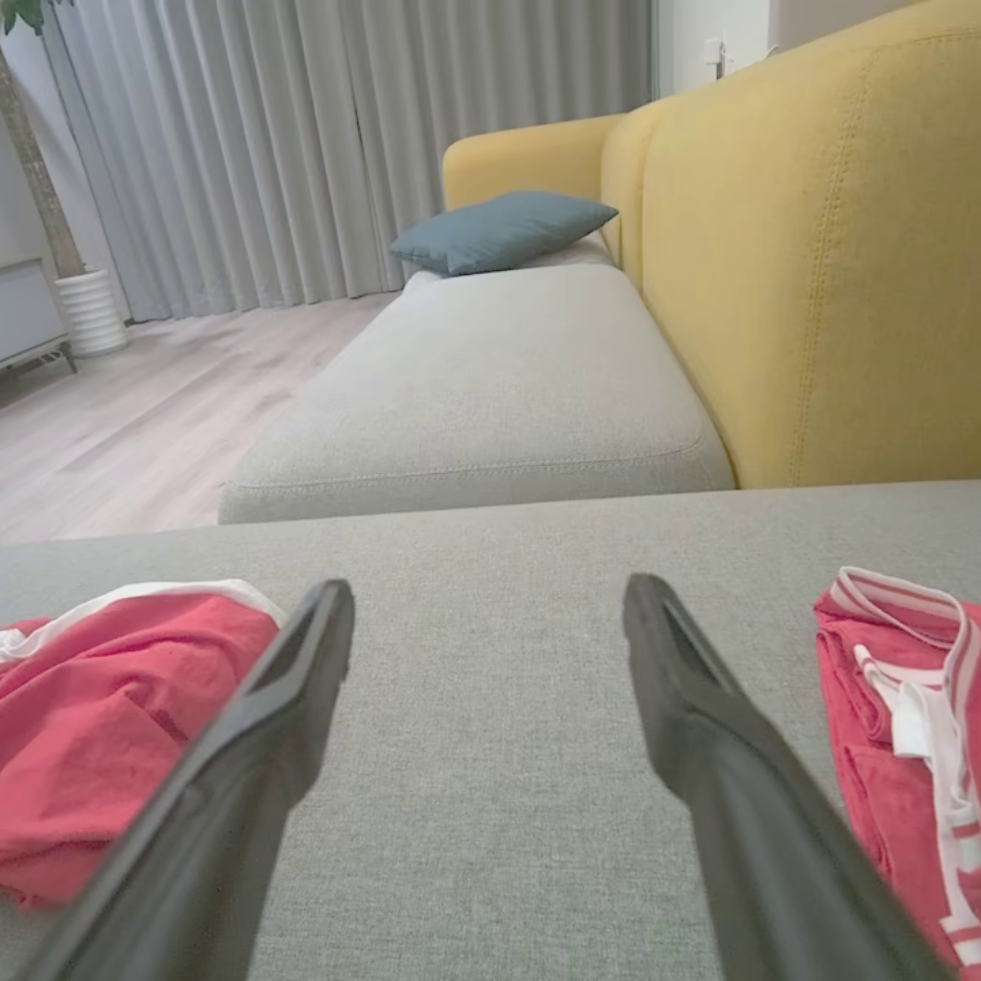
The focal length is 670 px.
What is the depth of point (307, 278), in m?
3.725
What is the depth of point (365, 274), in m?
3.695
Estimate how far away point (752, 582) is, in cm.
37.1
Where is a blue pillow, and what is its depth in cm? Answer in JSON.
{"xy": [499, 233], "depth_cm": 164.2}
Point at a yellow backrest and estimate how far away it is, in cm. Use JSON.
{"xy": [917, 220], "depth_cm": 47.7}
